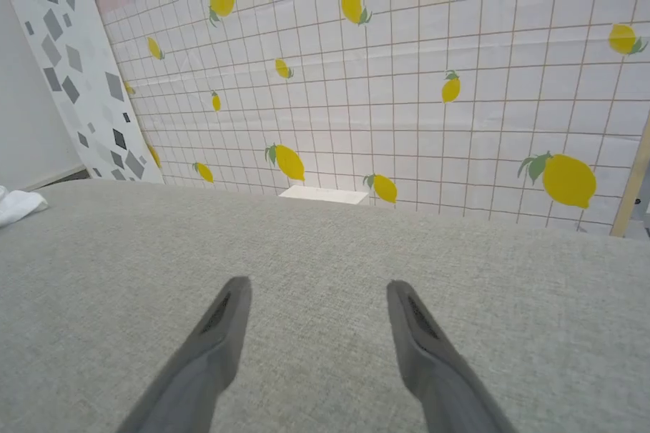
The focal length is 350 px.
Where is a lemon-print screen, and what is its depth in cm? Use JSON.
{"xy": [419, 108], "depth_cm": 66.9}
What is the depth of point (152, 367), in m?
0.150
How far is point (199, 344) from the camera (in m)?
0.086
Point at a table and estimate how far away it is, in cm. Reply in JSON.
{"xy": [305, 244], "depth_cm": 23.3}
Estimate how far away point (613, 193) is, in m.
0.572
